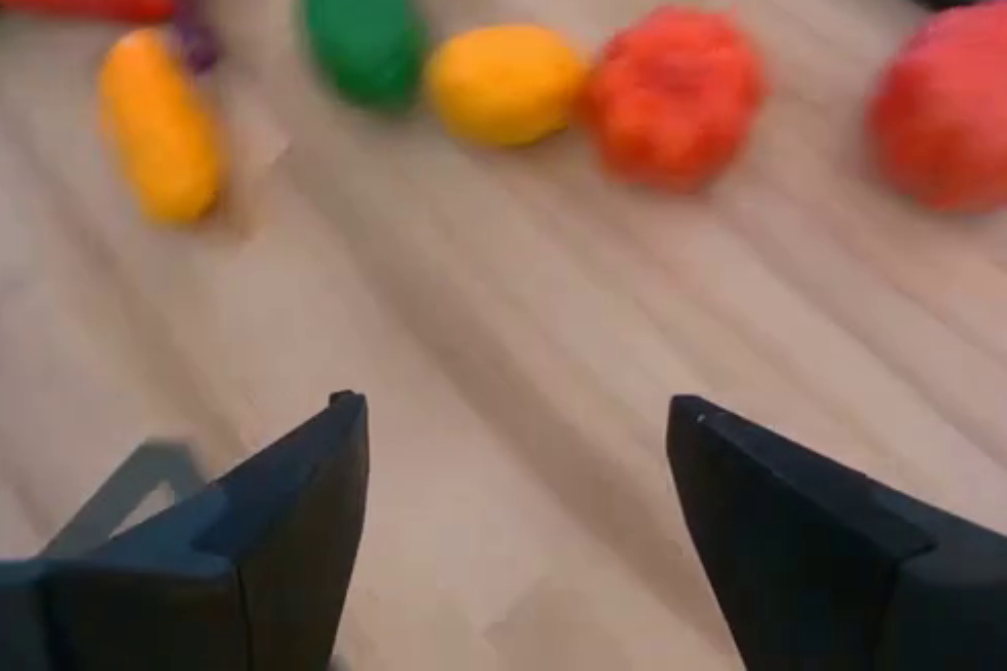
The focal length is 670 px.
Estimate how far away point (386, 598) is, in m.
0.319
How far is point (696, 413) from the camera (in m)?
0.098
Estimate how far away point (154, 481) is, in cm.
37.1
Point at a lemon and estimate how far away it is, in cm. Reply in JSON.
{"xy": [507, 83], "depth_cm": 30.0}
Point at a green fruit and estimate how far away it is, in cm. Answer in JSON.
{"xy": [359, 25], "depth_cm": 32.2}
